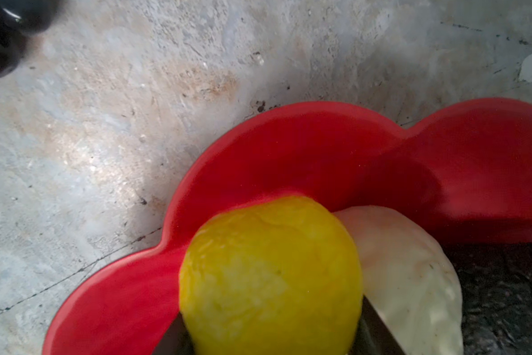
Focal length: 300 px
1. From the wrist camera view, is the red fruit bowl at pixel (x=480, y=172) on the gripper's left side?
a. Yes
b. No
b
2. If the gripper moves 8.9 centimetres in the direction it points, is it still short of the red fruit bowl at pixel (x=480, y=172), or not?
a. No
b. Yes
a
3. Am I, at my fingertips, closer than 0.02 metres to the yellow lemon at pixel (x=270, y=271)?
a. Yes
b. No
b
